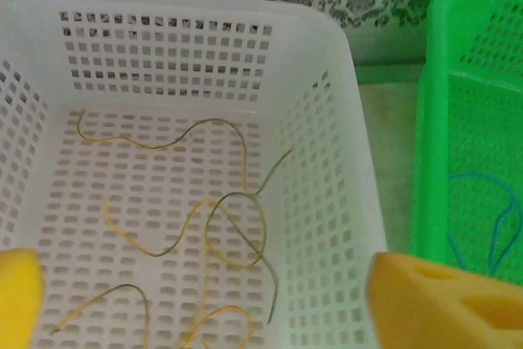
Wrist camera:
After turning this image 90 degrees to the right, is the white basket at (0, 176) in the bottom or top half? top
If one arm comes in from the left edge of the photo and another from the right, which arm is nearer to the green basket at (478, 138), left or right? right
